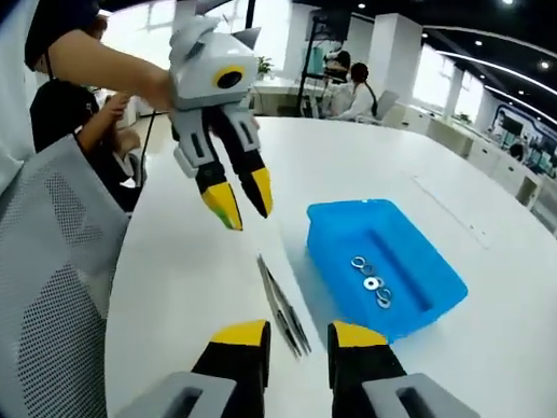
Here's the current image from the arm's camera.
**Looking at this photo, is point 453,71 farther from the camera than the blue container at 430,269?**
yes

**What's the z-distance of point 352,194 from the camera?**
approximately 38.9 cm

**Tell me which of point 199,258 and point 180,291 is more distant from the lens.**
point 199,258

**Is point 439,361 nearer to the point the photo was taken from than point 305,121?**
yes

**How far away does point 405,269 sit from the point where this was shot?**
approximately 24.1 cm

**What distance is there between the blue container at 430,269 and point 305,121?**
approximately 72.0 cm

